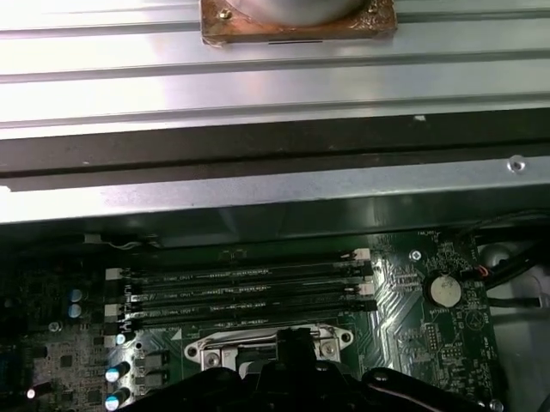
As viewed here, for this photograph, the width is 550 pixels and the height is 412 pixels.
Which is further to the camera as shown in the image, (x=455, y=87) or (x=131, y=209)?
(x=455, y=87)

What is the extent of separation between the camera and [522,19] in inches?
11.39

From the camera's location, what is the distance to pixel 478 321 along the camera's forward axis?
0.710 feet

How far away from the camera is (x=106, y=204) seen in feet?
0.237

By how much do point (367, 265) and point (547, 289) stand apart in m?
0.143

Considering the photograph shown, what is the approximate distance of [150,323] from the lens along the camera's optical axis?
20.7 cm

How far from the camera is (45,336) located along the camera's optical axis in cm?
20.4

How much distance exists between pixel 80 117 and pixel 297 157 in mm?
242

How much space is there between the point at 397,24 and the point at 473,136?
0.830 feet

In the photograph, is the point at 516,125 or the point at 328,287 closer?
the point at 516,125

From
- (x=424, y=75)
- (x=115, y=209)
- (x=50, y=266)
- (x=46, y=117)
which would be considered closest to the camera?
(x=115, y=209)

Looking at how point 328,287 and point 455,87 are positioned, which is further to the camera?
point 455,87

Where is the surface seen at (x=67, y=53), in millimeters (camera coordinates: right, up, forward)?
(-163, 123, 266)

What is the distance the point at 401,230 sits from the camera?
22.2 cm

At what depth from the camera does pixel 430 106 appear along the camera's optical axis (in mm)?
270

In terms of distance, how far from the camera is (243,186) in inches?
2.92

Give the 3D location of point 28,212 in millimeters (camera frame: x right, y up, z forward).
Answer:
(-52, -1, 71)

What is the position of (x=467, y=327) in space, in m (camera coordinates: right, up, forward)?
(0.124, -0.075, 0.215)

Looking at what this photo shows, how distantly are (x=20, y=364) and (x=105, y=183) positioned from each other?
0.195 meters

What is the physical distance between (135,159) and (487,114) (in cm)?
8.1

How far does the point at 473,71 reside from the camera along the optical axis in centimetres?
27.7

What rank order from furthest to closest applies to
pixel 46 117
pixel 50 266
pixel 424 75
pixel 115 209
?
pixel 424 75, pixel 46 117, pixel 50 266, pixel 115 209

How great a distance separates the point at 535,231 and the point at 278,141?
257mm
